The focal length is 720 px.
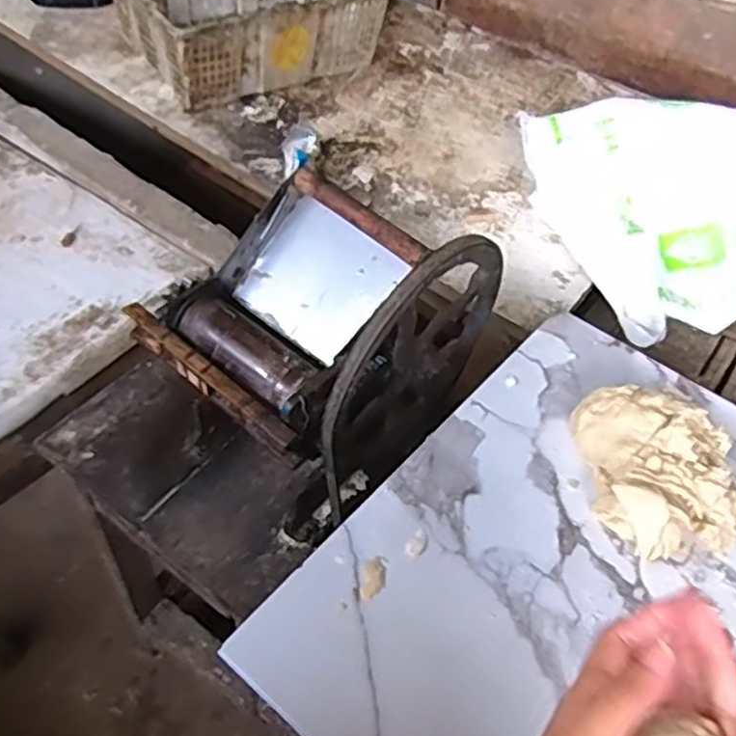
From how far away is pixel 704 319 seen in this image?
42.09 inches

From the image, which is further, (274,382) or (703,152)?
(703,152)

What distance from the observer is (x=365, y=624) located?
529 millimetres

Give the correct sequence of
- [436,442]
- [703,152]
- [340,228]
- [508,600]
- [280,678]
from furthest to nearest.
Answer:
1. [703,152]
2. [340,228]
3. [436,442]
4. [508,600]
5. [280,678]

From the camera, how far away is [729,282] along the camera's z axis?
3.444ft

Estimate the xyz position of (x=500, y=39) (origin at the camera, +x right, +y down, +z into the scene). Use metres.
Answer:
(0.296, -0.737, 1.628)

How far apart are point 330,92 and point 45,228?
615 mm

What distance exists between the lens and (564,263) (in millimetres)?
1154

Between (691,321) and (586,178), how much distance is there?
28.3cm

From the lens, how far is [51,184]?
1200mm

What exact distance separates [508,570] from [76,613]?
3.364 feet

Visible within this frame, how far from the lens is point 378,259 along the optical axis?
0.722m

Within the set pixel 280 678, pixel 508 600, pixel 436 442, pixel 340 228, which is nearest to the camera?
pixel 280 678

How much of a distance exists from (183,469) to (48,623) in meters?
0.655

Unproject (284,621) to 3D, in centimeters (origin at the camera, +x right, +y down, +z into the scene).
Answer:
(-6.2, 18.7, 52.4)

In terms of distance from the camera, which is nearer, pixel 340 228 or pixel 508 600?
pixel 508 600

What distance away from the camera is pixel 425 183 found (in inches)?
49.62

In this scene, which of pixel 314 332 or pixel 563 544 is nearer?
pixel 563 544

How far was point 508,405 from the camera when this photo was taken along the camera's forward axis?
682 millimetres

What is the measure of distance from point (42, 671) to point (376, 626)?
0.975 meters

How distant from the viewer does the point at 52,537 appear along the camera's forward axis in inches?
53.46

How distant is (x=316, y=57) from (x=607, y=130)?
0.590 meters

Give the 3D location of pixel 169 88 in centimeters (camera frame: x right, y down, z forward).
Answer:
(-36.6, -51.3, 131.7)
